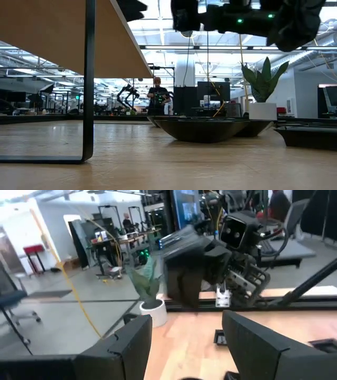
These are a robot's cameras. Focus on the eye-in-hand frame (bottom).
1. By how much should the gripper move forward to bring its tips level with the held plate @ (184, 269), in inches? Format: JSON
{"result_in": 5.7}
